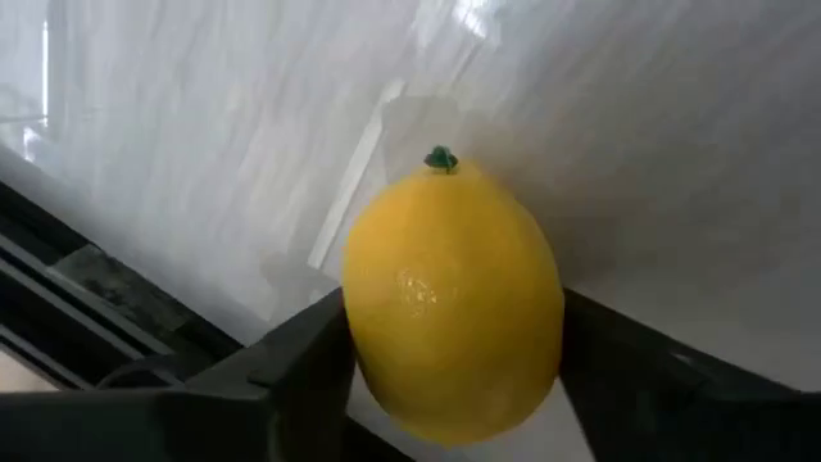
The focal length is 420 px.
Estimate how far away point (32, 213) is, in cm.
16.7
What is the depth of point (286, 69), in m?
0.12
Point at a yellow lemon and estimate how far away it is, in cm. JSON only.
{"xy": [452, 277], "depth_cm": 7.9}
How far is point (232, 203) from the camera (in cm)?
14.1
